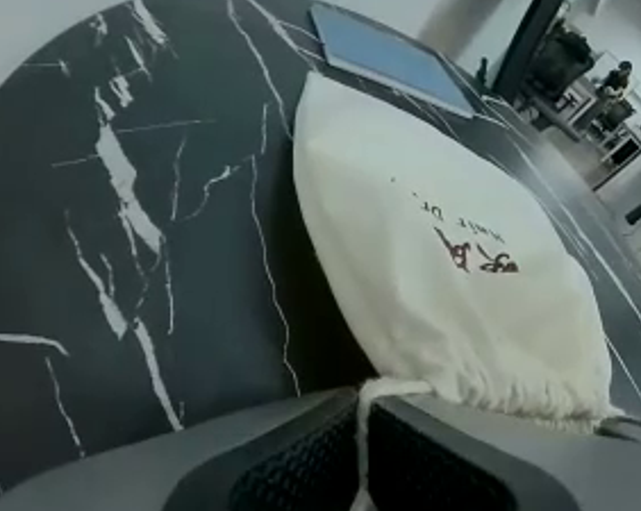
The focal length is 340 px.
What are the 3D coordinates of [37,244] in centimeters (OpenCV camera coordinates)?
(-11.6, -0.2, 12.1)

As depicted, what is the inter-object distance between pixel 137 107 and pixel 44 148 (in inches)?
2.32

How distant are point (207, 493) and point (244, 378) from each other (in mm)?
78

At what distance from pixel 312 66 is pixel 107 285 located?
10.19 inches

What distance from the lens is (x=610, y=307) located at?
305 millimetres

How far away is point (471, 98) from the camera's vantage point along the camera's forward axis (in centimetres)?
45.2

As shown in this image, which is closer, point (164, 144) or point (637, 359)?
point (164, 144)

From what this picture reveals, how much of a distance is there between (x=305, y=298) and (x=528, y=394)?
0.112 m

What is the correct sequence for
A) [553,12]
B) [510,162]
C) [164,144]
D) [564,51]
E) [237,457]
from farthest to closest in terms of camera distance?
[564,51] > [553,12] > [510,162] > [164,144] > [237,457]

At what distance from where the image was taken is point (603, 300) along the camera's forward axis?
30.6 cm

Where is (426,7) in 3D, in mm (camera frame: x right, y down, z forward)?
(235, -571, 643)

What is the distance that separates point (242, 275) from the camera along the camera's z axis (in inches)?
6.16

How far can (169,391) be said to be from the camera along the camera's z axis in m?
0.119

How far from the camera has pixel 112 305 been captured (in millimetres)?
125

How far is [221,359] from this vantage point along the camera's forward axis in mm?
133

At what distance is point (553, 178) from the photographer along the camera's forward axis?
1.428 feet

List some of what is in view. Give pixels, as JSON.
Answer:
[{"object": "white drawstring", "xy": [364, 419]}, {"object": "bag", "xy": [442, 255]}]
